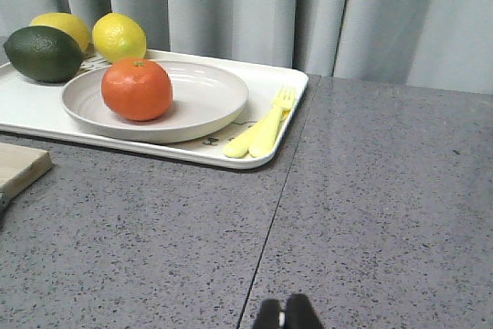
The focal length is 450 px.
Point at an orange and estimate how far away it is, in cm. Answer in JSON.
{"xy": [137, 90], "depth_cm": 45.4}
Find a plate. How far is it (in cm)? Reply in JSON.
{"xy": [210, 96], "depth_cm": 55.8}
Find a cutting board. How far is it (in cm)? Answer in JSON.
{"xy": [17, 164], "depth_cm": 38.4}
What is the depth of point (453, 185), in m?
0.434
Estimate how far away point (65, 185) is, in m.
0.394
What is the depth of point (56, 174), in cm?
40.9
